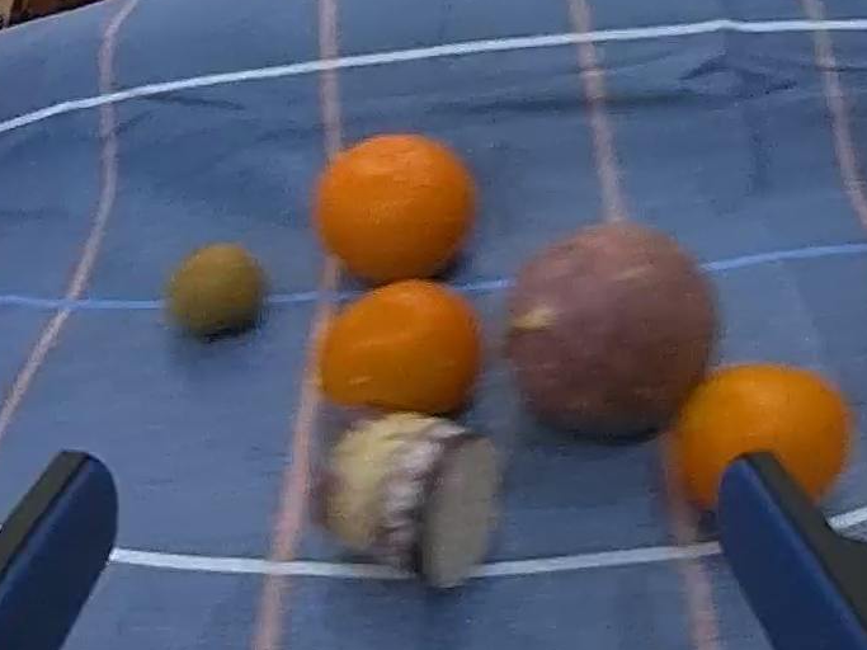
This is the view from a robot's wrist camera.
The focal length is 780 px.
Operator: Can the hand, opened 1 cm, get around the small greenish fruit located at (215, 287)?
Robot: No
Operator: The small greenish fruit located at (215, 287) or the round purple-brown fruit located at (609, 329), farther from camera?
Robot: The small greenish fruit
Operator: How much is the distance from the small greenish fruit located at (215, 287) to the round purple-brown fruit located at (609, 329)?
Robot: 0.114 m
